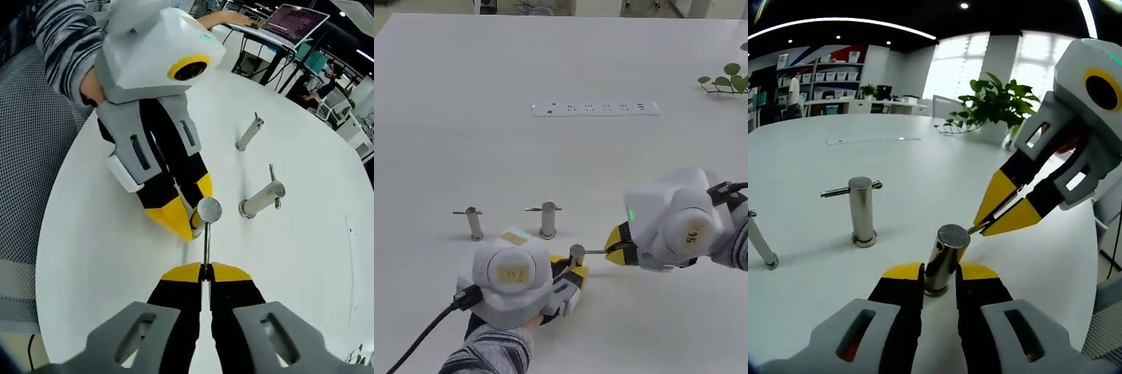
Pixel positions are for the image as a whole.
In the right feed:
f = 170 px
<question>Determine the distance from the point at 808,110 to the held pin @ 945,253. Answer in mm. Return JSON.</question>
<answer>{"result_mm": 4150}</answer>
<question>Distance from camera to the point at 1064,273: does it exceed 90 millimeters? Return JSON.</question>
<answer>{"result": true}</answer>
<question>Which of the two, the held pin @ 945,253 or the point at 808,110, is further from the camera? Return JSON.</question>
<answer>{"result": "point at 808,110"}</answer>
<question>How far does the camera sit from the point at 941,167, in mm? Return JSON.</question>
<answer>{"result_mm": 346}</answer>
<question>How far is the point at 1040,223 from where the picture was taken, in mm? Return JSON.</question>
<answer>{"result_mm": 238}</answer>
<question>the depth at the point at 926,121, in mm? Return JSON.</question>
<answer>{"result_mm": 919}</answer>
